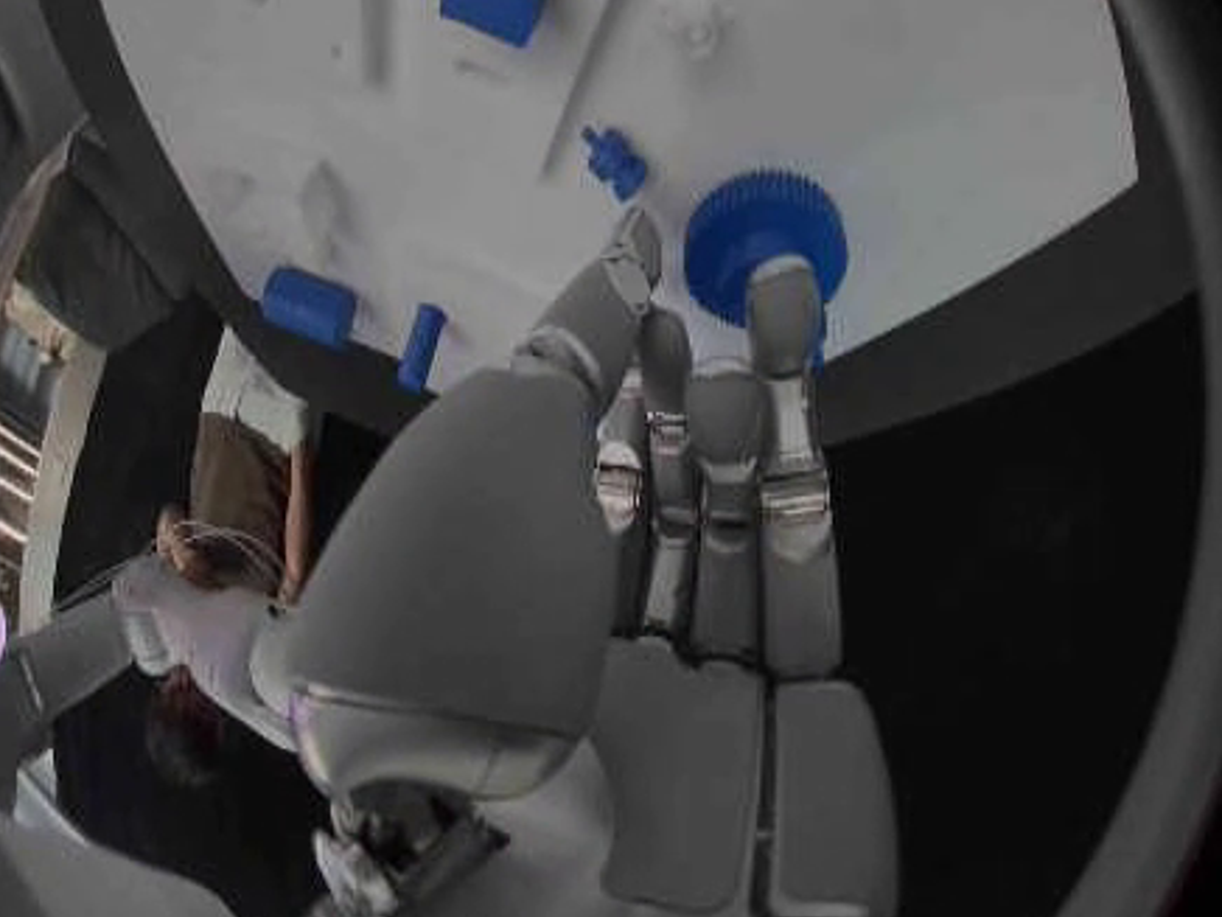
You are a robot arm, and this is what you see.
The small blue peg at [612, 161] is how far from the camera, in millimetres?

About 105mm

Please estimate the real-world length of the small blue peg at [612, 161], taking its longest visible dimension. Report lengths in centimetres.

About 2cm

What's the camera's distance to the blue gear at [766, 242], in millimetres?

About 107mm

